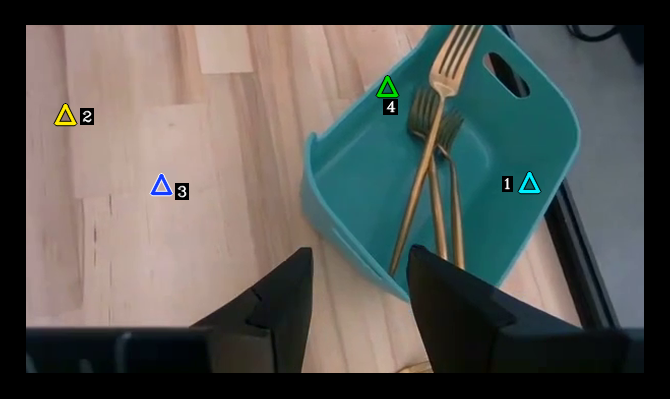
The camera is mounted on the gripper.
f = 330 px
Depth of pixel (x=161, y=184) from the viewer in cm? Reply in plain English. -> 23.7 centimeters, roughly.
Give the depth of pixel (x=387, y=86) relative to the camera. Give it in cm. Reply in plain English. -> Looks like 26.6 centimeters.
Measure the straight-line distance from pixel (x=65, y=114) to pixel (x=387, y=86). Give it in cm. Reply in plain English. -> That's roughly 23.9 centimeters.
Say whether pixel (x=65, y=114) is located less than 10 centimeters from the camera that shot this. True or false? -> False
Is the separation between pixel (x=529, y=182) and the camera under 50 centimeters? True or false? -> True
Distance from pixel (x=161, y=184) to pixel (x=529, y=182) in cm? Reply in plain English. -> My estimate is 27.9 centimeters.
